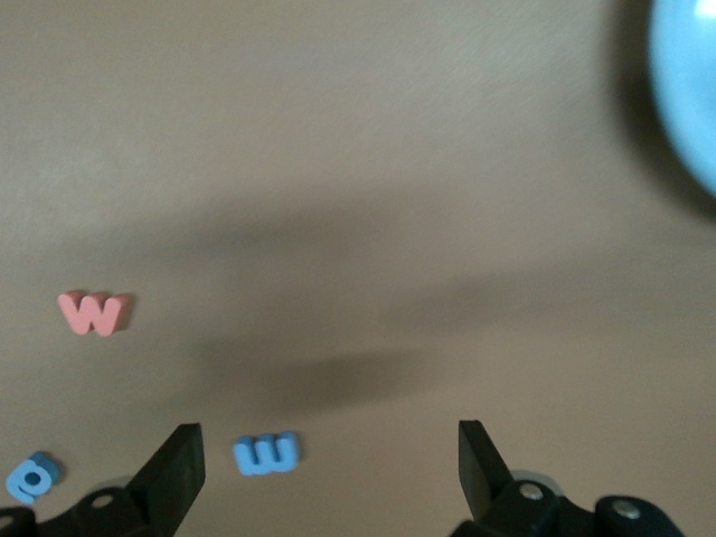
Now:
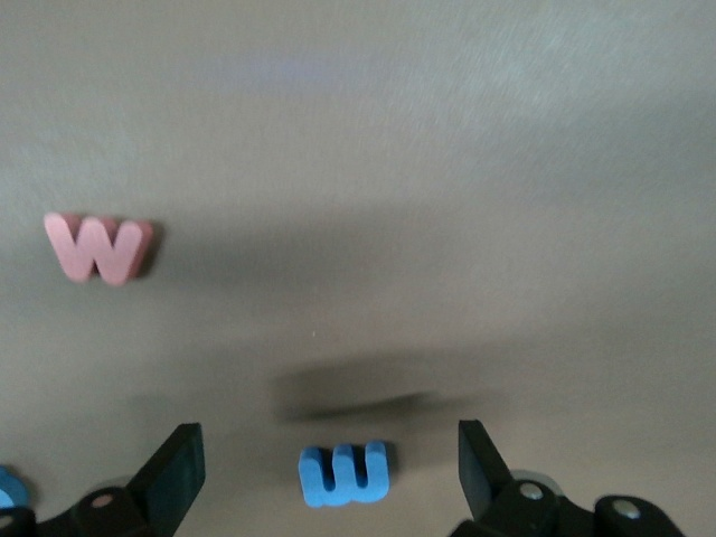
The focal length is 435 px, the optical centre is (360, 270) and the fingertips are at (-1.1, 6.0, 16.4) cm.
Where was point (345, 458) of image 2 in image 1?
[263, 443]
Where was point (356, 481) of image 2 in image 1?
[273, 458]
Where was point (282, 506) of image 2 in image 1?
[227, 475]
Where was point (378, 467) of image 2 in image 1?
[286, 448]
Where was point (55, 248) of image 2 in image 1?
[65, 315]
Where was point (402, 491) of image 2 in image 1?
[308, 464]
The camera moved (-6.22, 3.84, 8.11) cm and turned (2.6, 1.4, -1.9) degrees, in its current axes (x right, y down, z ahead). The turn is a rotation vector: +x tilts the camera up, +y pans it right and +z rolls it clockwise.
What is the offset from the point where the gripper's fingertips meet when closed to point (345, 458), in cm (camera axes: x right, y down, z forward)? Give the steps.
Match in image 1: (263, 443)
Lens distortion: small
Corrected for the turn = (263, 443) rotated by (-2.6, -1.4, 1.9) degrees = (244, 464)
Parallax in x = 244 - 345 = -101 px
Pixels from centre = 244 - 360 = -116 px
Depth = (focal length * move right - pixels from centre * move ahead) / parallax = (435 * (-6.22) - (-116) * 8.11) / (-101) = (-2705.7 - (-940.76)) / (-101) = -1764.94 / (-101) = 17.5 cm
Right of the camera = (x - centre x) * depth / focal length = (345 - 360) * 17.5 / 435 = -0.6 cm
Down from the camera = (y - centre y) * depth / focal length = (458 - 270) * 17.5 / 435 = 7.6 cm
Offset = (right, down, depth) - fingertips = (-0.6, 7.6, 17.5) - (-1.1, 6.0, 16.4) = (0.5, 1.6, 1.1) cm
Between the fingers? maybe
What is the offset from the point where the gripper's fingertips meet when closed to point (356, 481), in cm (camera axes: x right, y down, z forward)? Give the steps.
Match in image 1: (273, 458)
Lens distortion: small
Corrected for the turn = (273, 458) rotated by (-2.6, -1.4, 1.9) degrees = (253, 480)
Parallax in x = 253 - 356 = -103 px
Pixels from centre = 253 - 360 = -107 px
Depth = (focal length * move right - pixels from centre * move ahead) / parallax = (435 * (-6.22) - (-107) * 8.11) / (-103) = (-2705.7 - (-867.77)) / (-103) = -1837.93 / (-103) = 17.8 cm
Right of the camera = (x - centre x) * depth / focal length = (356 - 360) * 17.8 / 435 = -0.2 cm
Down from the camera = (y - centre y) * depth / focal length = (481 - 270) * 17.8 / 435 = 8.6 cm
Offset = (right, down, depth) - fingertips = (-0.2, 8.6, 17.8) - (-1.1, 6.0, 16.4) = (0.9, 2.6, 1.4) cm
Between the fingers? no
